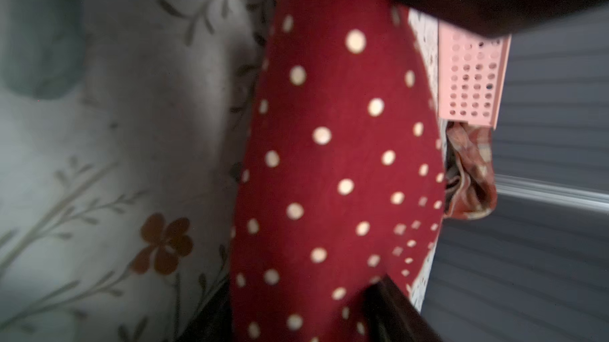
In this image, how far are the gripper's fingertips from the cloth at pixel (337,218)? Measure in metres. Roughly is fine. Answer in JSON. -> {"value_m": 0.05}
